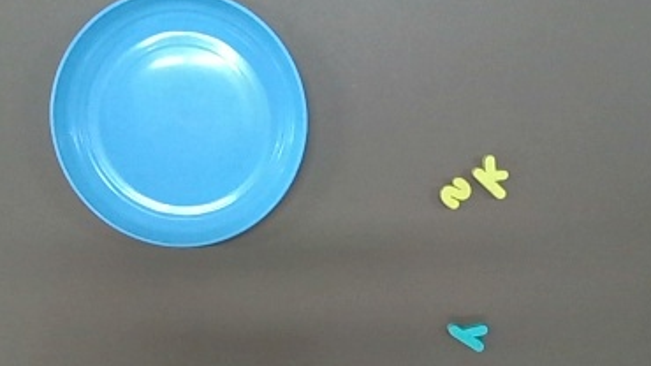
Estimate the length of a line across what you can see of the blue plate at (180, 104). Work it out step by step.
Actual size ≈ 19.8 cm
Edges: (50, 117), (307, 117)
Size in the image = 307 − 50 = 257 px
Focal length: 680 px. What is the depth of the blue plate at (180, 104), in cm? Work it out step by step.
Depth = focal length × actual size ÷ size in the image = 680 × 19.8 ÷ 257 = 52.4 cm
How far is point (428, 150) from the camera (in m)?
0.551
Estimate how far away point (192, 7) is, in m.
0.519
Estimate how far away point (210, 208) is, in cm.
55.1
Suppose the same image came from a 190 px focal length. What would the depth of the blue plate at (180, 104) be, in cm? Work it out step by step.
Depth = focal length × actual size ÷ size in the image = 190 × 19.8 ÷ 257 = 14.6 cm
